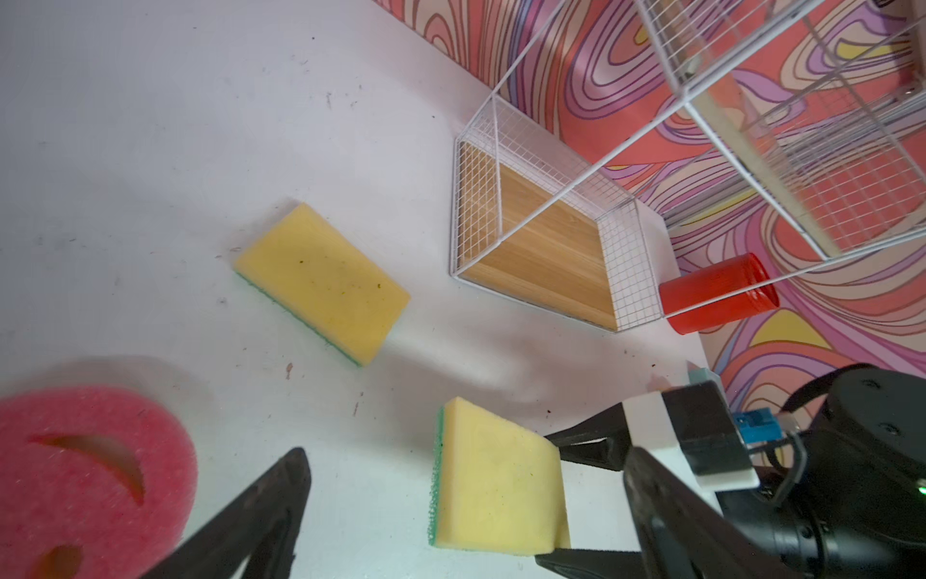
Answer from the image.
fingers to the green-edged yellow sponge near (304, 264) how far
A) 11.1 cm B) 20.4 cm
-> B)
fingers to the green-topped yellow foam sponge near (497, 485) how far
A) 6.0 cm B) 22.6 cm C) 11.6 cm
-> C)
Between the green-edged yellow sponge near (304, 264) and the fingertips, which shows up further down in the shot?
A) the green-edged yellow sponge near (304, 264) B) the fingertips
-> B)
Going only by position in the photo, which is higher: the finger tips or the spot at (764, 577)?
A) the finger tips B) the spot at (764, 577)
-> A)
